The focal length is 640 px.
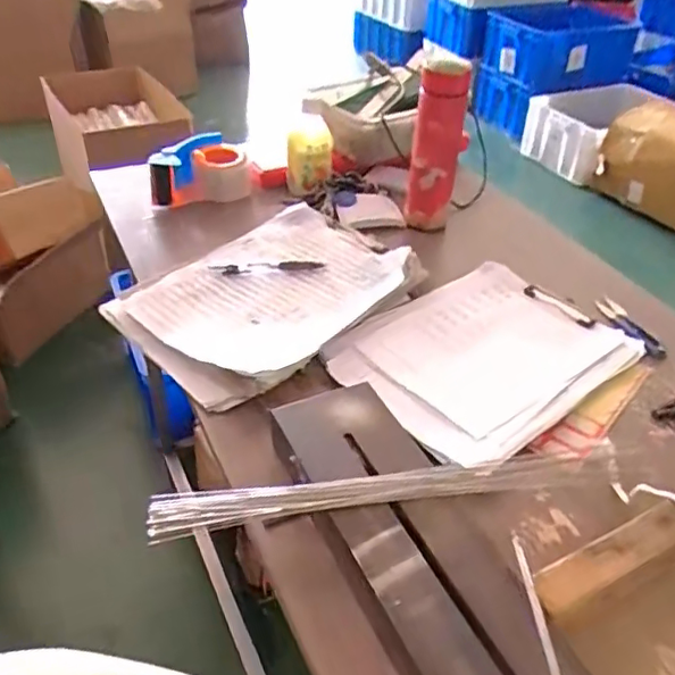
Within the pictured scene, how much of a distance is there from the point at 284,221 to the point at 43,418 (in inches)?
32.85

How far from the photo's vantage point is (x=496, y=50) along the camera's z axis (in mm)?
2197

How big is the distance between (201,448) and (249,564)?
250 mm

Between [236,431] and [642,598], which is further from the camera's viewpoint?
[236,431]

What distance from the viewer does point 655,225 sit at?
6.716ft

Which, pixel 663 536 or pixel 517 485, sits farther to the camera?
pixel 517 485

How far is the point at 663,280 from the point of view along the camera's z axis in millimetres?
2088

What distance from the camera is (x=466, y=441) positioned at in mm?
593

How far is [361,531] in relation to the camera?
0.477 meters

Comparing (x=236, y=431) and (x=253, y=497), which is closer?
(x=253, y=497)

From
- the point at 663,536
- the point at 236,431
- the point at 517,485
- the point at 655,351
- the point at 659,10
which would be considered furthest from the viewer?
the point at 659,10

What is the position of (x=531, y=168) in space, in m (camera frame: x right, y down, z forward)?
(0.628, -0.547, 2.077)

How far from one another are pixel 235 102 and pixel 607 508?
2.060 metres

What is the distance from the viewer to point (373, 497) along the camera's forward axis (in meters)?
0.498

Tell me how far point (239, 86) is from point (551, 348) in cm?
190.1

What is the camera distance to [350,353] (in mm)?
672

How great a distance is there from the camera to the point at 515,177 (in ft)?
6.829

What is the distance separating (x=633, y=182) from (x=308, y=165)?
1483 mm

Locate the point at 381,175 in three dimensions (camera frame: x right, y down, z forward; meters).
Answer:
(0.069, -0.256, 1.015)

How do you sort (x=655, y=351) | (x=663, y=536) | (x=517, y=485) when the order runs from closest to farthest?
(x=663, y=536), (x=517, y=485), (x=655, y=351)

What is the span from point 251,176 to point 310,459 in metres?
0.527

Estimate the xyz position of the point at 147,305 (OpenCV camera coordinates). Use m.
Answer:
(-0.206, -0.035, 0.692)

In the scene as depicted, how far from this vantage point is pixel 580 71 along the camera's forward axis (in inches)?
87.90
